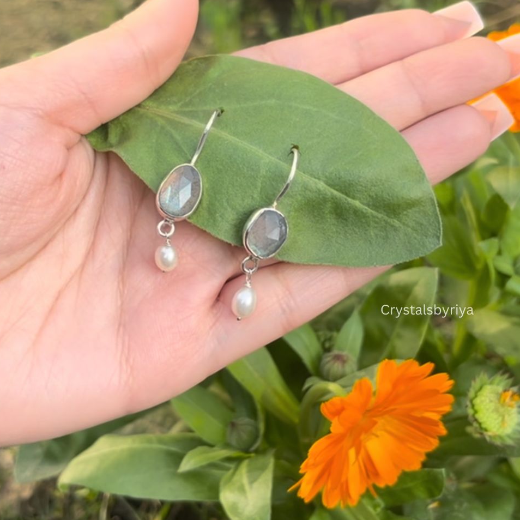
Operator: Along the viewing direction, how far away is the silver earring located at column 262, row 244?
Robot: About 26.6 cm
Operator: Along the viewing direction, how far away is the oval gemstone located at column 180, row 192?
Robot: About 26.9 cm
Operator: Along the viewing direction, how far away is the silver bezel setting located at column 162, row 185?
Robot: About 26.8 cm
